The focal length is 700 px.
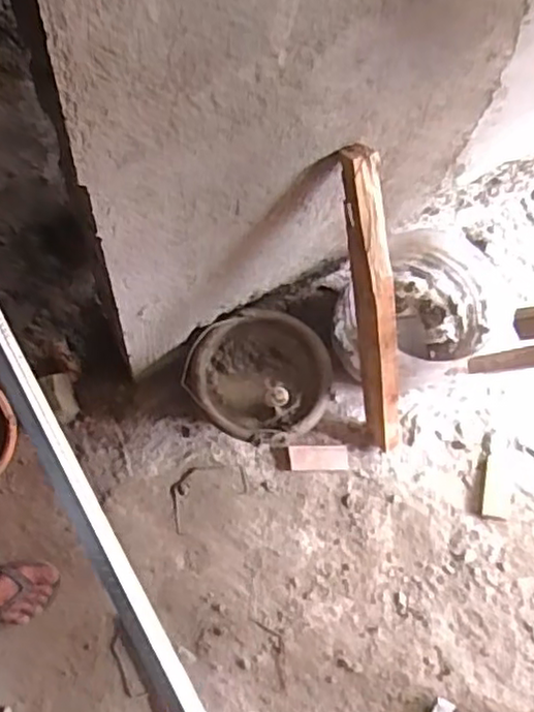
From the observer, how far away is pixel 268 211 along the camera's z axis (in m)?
0.974

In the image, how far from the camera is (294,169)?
89.3cm

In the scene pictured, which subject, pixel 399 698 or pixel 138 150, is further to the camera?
pixel 399 698

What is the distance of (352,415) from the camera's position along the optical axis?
145.9 centimetres

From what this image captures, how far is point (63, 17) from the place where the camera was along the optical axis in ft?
1.608

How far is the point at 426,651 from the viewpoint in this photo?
4.399 ft

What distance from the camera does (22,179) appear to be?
4.808ft

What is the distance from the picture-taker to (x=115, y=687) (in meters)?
1.230

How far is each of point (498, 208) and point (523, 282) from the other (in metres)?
0.176

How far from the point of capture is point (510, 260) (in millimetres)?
1633

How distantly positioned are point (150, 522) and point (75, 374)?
322mm

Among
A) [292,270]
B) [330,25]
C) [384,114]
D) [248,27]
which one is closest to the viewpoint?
[248,27]

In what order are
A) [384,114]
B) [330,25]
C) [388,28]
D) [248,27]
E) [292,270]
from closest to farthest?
[248,27] < [330,25] < [388,28] < [384,114] < [292,270]

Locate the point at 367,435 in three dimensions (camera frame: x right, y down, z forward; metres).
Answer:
(0.190, 0.155, 1.449)

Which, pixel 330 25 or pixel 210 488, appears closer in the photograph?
pixel 330 25

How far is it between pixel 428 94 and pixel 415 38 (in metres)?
0.123

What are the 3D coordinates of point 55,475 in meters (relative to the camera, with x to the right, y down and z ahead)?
(-0.170, 0.095, 0.546)

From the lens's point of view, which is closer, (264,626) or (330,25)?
(330,25)

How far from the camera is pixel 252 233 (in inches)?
39.76

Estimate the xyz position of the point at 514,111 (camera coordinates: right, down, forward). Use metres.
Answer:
(0.363, -0.369, 1.116)

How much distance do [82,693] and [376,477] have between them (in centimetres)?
67.2

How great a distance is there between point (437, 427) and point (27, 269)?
90.4cm

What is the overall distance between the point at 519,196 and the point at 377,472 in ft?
2.242
